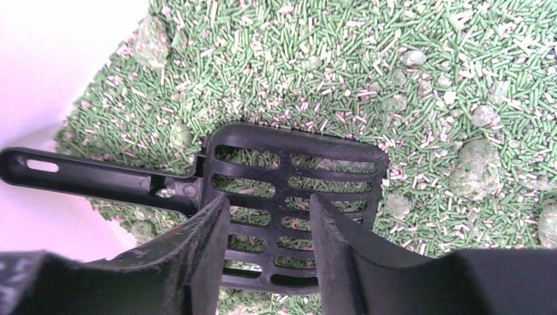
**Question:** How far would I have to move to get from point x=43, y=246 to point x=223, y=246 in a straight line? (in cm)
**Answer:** About 14.7cm

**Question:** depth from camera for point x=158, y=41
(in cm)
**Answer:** About 14.8cm

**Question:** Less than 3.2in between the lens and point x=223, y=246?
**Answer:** No

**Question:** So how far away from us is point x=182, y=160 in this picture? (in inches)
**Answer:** About 7.1in

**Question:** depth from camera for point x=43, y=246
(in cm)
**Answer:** About 17.9cm

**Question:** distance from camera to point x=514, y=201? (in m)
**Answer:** About 0.160m

